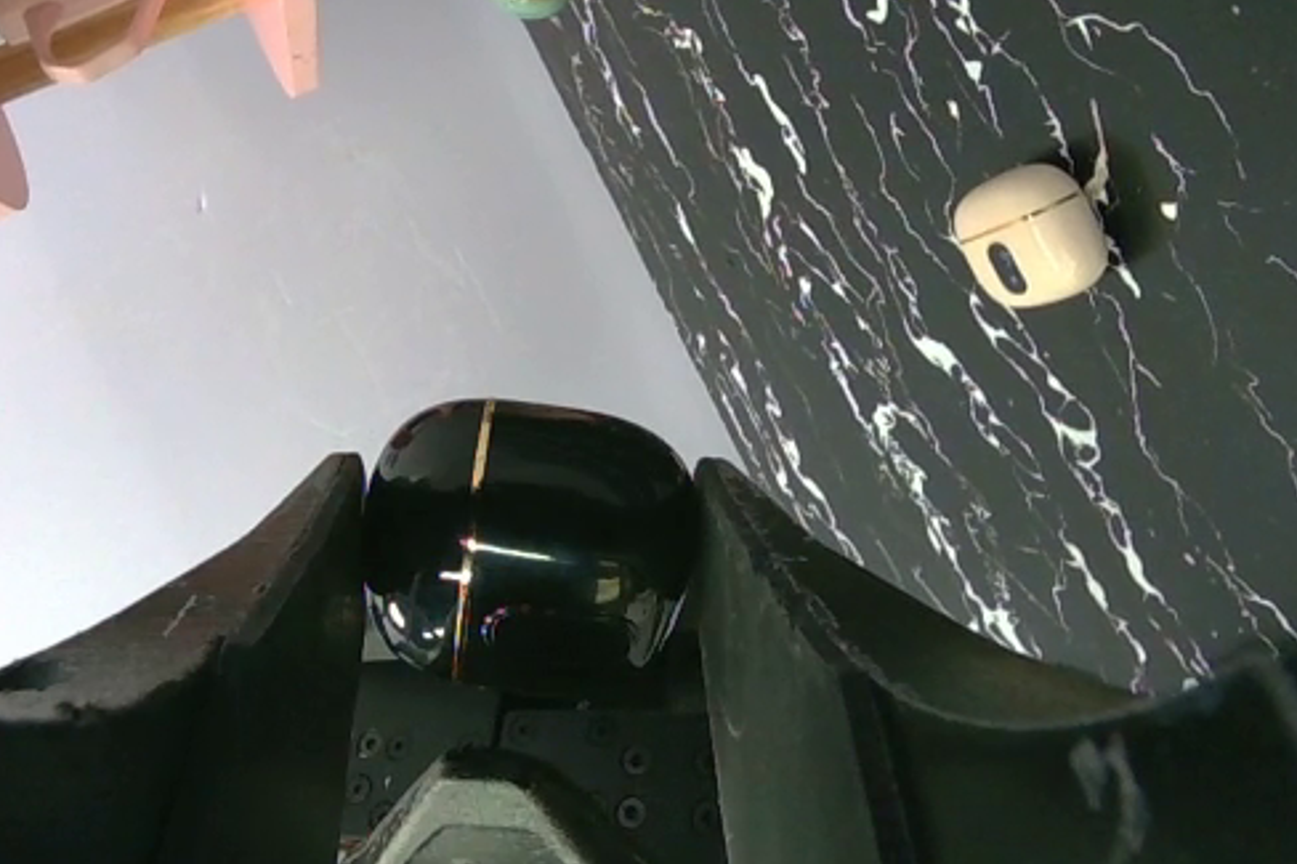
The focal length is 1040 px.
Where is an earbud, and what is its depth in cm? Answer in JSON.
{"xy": [1029, 232], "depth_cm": 32.5}
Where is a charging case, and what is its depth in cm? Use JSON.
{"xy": [524, 562], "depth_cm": 12.9}
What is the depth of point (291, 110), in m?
0.794
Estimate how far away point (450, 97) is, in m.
0.811
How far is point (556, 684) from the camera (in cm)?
13.8
